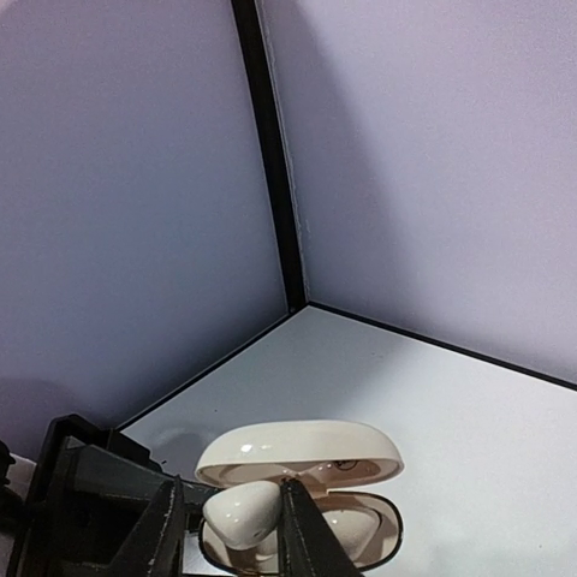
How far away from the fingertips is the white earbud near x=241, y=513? It measures 0.4 inches.
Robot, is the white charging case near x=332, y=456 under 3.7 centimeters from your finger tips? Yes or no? yes
